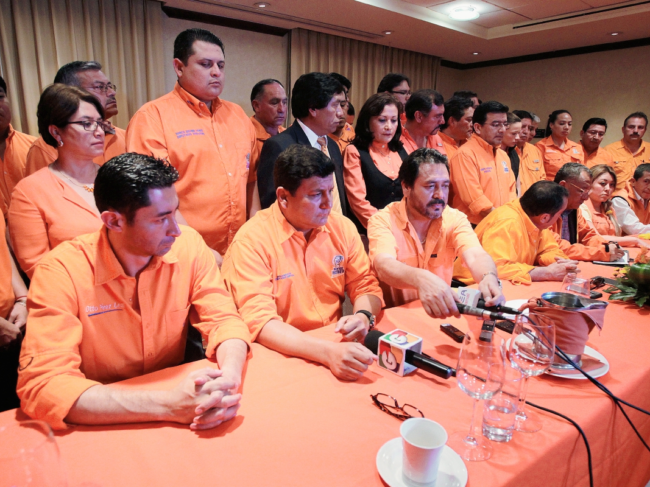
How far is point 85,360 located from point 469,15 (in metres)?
5.62

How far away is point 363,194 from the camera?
2.84 m

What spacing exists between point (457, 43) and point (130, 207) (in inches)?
254

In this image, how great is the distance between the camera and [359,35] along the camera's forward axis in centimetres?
592

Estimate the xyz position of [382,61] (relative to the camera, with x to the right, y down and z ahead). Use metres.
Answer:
(0.91, -2.87, 6.71)

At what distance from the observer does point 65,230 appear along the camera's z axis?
1.68 meters

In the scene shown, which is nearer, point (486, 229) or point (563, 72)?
point (486, 229)

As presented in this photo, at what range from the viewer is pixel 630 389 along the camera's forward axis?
1240 millimetres

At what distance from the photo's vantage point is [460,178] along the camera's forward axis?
3391 millimetres

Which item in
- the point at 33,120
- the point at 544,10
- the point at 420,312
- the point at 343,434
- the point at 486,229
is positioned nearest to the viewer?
the point at 343,434

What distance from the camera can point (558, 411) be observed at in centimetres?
110

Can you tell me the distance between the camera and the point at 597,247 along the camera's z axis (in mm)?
2794

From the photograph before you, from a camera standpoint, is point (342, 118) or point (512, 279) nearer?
point (512, 279)

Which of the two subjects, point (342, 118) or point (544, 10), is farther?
point (544, 10)

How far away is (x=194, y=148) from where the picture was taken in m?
2.19

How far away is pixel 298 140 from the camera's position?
97.4 inches

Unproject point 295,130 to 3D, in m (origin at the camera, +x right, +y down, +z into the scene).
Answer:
(-0.18, -0.67, 2.50)

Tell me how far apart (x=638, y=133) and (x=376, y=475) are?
6250mm

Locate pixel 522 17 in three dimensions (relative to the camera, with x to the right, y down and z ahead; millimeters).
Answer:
(2486, -2837, 5363)

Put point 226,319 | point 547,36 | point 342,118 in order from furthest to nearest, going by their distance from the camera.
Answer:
point 547,36 → point 342,118 → point 226,319

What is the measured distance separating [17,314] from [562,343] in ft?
6.26

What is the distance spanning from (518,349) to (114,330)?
115 cm

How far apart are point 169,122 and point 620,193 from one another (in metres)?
4.05
